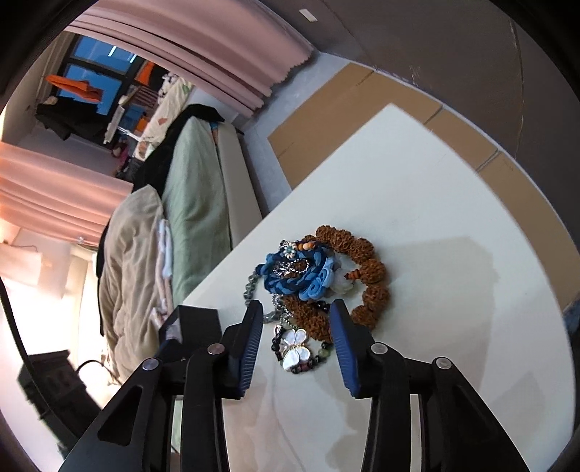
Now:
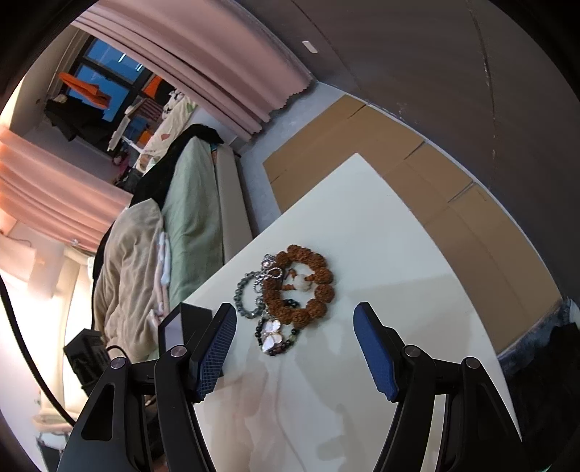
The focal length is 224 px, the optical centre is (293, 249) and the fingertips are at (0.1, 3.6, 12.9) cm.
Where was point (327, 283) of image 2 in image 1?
[381, 283]
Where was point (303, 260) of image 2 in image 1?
[342, 249]
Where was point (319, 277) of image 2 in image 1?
[369, 275]
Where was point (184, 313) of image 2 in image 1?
[182, 316]
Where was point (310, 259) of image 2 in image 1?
[353, 247]
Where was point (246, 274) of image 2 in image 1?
[260, 266]
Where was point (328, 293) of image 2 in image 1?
[384, 299]
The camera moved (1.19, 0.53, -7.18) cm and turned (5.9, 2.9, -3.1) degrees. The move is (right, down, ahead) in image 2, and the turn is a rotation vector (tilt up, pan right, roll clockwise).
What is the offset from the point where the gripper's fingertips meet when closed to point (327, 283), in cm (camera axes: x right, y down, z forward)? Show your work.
Same point in image 1: (381, 283)
Lens distortion: too large to triangulate
Estimated depth: about 21.9 cm
Right of the camera = (x - centre x) * depth / focal length = (327 - 293) * 21.9 / 224 = 3.3 cm
Down from the camera = (y - centre y) * depth / focal length = (283 - 249) * 21.9 / 224 = 3.3 cm
From the fingertips = (right, down, depth) - fingertips = (3.3, 3.3, 21.9) - (0.1, 3.6, 12.9) = (3.2, -0.3, 9.0) cm
Is that point where the fingertips would close? no
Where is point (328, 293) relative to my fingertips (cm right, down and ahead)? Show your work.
Same point in image 1: (384, 299)
Lens distortion: too large to triangulate
Estimated depth: about 20.6 cm
Right of the camera = (x - centre x) * depth / focal length = (328 - 293) * 20.6 / 224 = 3.2 cm
Down from the camera = (y - centre y) * depth / focal length = (293 - 249) * 20.6 / 224 = 4.0 cm
From the fingertips = (right, down, depth) - fingertips = (3.2, 4.0, 20.6) - (0.1, 3.6, 12.9) = (3.1, 0.4, 7.7) cm
Is that point where the fingertips would close? no
